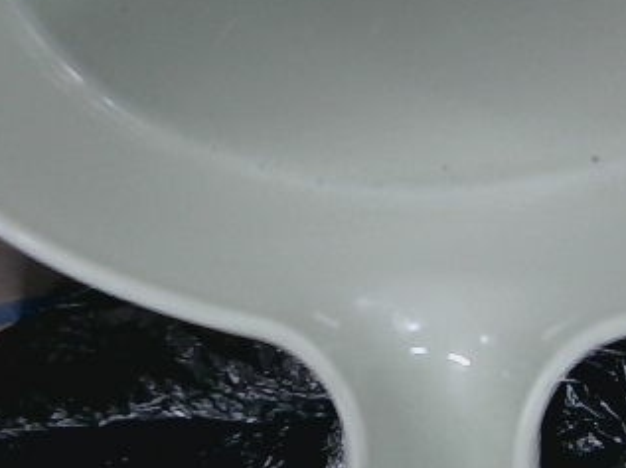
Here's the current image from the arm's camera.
Comparing how far the spot at [423, 356] and the spot at [95, 376] are from the camera, the farther is the spot at [95, 376].
Of the spot at [14, 342] and the spot at [492, 344], the more distant from the viewpoint is the spot at [14, 342].
In this photo, of the spot at [382, 12] and the spot at [40, 465], the more distant one is the spot at [40, 465].
distance from the spot at [40, 465] to the spot at [492, 344] is roughly 23 centimeters
Looking through the camera, the spot at [251, 249] is about 18 centimeters away.
